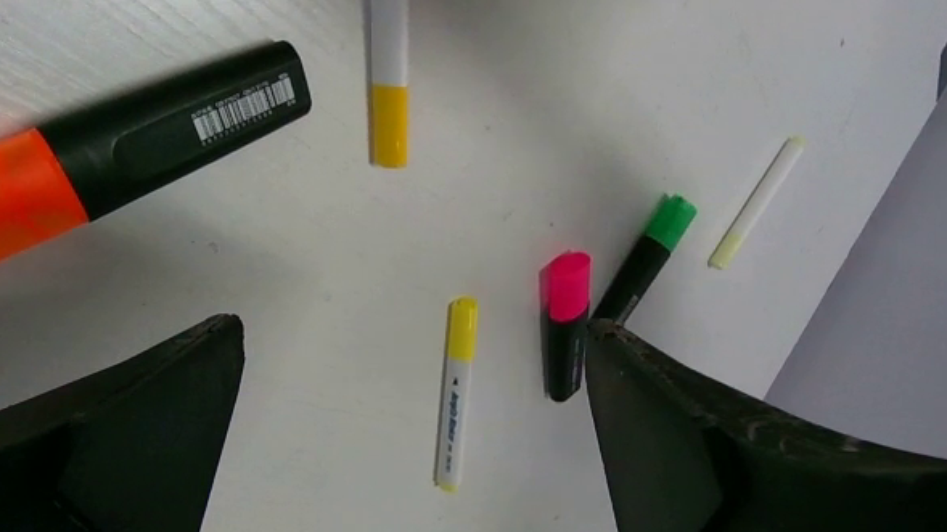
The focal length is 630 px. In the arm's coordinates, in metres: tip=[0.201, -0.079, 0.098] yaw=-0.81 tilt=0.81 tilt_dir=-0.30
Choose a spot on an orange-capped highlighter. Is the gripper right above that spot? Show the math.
Orange-capped highlighter: at (15, 193)
Where the gripper would land: (234, 211)
Offset right in the picture ≈ -0.059 m
Offset up in the picture ≈ 0.029 m
Picture right, in the arm's axes = (cos(yaw), sin(yaw)) = (cos(-0.81), sin(-0.81)) = (0.689, -0.724)
Picture up, in the arm's axes = (-sin(yaw), cos(yaw)) = (0.724, 0.689)
Move = offset right × picture right + offset up × picture up = -0.059 × (0.689, -0.724) + 0.029 × (0.724, 0.689) = (-0.020, 0.063) m
Target = tip + move = (0.201, -0.079) + (-0.020, 0.063) = (0.181, -0.016) m
Distance to move = √((-0.020)² + 0.063²) = 0.066 m
Lined up (within 0.02 m)? 0.066 ≥ 0.02, so no
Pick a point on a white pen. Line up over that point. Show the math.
White pen: at (462, 346)
Where the gripper would land: (234, 211)
Offset right in the picture ≈ 0.097 m
Offset up in the picture ≈ -0.100 m
Picture right, in the arm's axes = (cos(yaw), sin(yaw)) = (cos(-0.81), sin(-0.81)) = (0.689, -0.724)
Picture up, in the arm's axes = (-sin(yaw), cos(yaw)) = (0.724, 0.689)
Move = offset right × picture right + offset up × picture up = 0.097 × (0.689, -0.724) + (-0.100) × (0.724, 0.689) = (-0.006, -0.139) m
Target = tip + move = (0.201, -0.079) + (-0.006, -0.139) = (0.195, -0.218) m
Distance to move = √((-0.006)² + (-0.139)²) = 0.139 m
Lined up before the move (within 0.02 m)? 0.139 ≥ 0.02, so no
